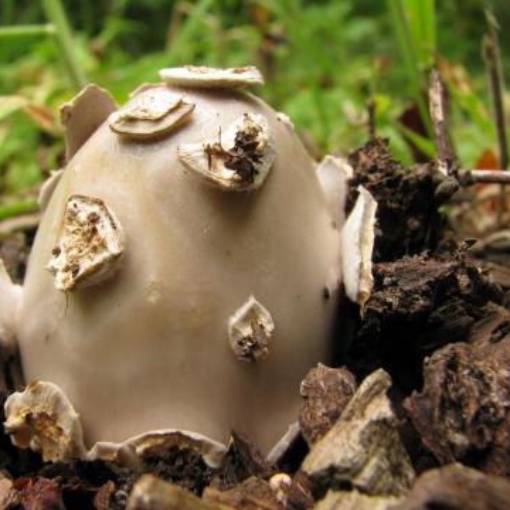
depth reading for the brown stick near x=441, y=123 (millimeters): 206
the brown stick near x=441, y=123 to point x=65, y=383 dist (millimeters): 85
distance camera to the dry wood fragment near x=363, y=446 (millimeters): 153
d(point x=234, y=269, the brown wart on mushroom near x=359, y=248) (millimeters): 23
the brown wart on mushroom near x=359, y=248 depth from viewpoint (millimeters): 183
